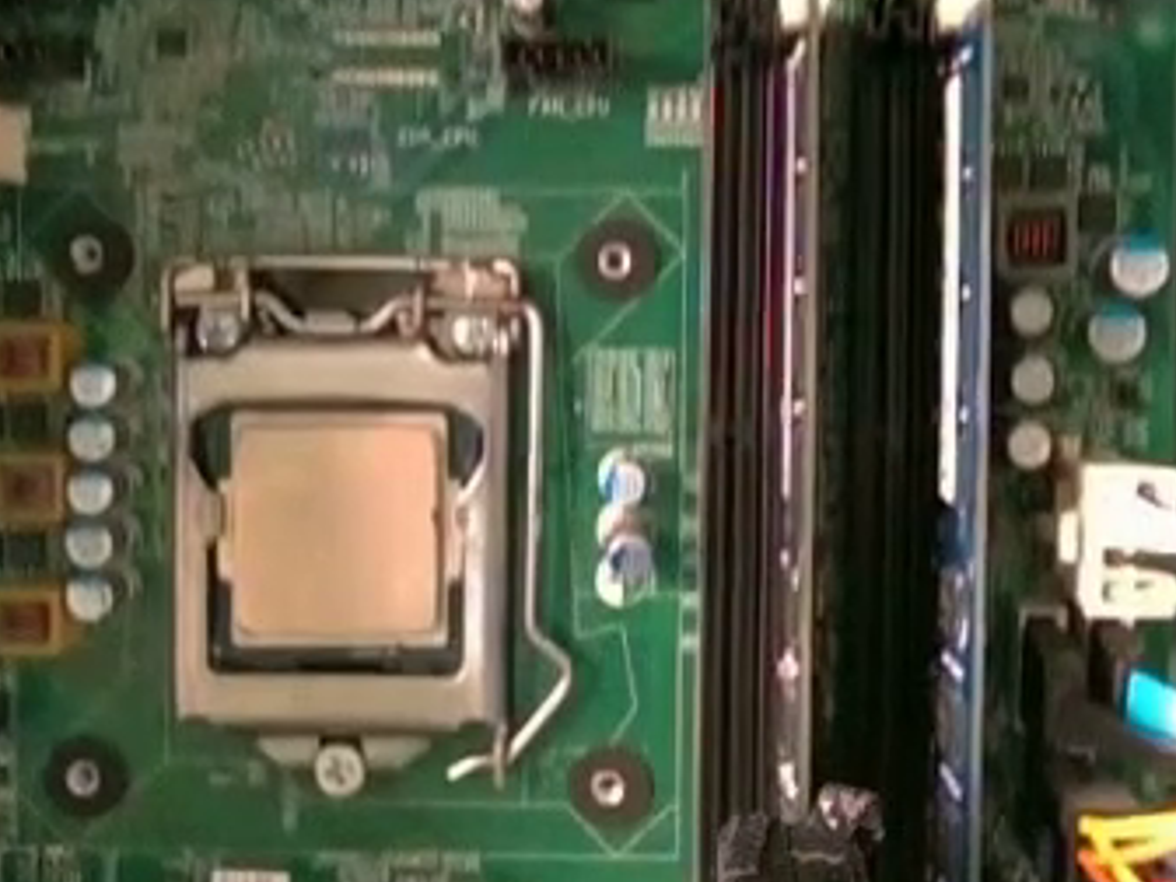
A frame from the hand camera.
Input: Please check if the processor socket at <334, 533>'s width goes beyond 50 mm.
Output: No
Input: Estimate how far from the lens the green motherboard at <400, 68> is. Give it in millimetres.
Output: I'd estimate 198 mm.
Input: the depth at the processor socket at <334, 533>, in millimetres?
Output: It's about 192 mm away.
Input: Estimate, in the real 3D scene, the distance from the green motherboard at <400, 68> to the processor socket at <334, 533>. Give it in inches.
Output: They're about 2.6 in apart.
